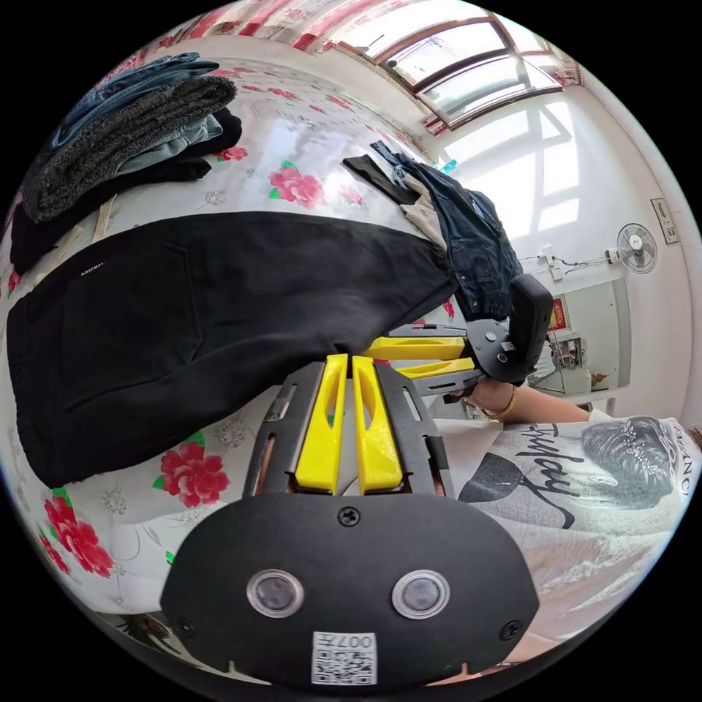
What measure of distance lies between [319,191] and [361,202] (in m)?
0.148

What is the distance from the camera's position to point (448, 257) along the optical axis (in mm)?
775

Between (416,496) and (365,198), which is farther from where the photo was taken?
(365,198)

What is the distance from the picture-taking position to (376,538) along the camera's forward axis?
1.61 inches

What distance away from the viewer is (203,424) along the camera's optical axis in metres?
0.183

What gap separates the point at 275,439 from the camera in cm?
7.2

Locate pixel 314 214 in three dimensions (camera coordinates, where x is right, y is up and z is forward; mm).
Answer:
(-80, 304, 374)

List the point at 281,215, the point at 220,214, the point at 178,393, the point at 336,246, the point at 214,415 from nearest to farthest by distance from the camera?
the point at 178,393
the point at 214,415
the point at 220,214
the point at 281,215
the point at 336,246

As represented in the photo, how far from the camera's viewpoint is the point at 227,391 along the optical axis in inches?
7.82

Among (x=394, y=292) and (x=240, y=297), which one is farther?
(x=394, y=292)

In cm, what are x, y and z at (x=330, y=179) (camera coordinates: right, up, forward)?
(-5.8, 48.4, 43.5)

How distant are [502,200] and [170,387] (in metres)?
2.705

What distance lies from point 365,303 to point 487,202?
3.718 feet

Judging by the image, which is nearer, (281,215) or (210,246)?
(210,246)

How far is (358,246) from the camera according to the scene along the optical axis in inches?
16.41

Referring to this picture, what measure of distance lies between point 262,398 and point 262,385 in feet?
0.127

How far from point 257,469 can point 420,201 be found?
103.9 cm

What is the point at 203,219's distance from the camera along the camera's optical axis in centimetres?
21.5

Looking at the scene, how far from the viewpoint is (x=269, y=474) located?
6.0cm

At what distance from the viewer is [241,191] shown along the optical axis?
0.275 meters

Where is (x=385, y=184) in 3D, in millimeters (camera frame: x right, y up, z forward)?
(125, 643, 602)

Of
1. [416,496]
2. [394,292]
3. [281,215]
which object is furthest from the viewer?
[394,292]

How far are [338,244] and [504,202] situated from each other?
234.4cm
